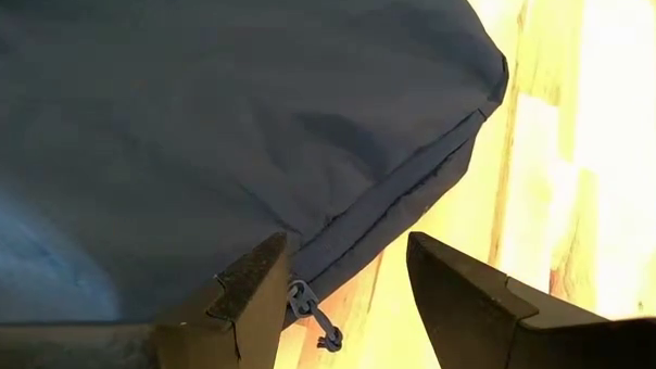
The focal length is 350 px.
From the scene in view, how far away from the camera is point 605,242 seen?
0.994 ft

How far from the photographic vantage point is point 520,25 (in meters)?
0.355

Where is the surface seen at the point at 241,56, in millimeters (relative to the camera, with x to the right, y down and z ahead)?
(-46, -68, 187)

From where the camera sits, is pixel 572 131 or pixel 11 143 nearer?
pixel 11 143

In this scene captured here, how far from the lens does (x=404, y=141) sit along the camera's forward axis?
0.188 metres

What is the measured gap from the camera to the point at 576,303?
0.916 feet

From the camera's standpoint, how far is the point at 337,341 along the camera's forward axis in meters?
0.168

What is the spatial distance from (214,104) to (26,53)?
0.090 m

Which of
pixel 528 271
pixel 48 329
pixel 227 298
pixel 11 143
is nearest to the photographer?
pixel 48 329

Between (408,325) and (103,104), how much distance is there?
0.738 feet

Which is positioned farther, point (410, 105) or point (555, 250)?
point (555, 250)

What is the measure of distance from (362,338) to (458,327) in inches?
6.77

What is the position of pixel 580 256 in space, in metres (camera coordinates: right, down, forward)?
(0.209, 0.060, 0.293)

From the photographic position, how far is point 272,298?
3.17 inches

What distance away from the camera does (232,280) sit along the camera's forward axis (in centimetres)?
7.1

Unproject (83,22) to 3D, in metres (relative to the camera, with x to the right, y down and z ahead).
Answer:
(-0.122, -0.081, 0.173)

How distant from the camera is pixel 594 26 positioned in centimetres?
38.1

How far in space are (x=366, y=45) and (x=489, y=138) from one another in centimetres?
15.7

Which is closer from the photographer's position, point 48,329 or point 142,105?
point 48,329

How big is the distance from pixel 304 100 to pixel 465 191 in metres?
0.166

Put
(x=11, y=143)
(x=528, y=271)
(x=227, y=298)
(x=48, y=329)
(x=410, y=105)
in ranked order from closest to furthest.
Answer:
(x=48, y=329) < (x=227, y=298) < (x=11, y=143) < (x=410, y=105) < (x=528, y=271)

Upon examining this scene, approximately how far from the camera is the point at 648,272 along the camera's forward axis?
0.304 metres

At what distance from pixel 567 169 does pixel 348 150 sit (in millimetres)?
241
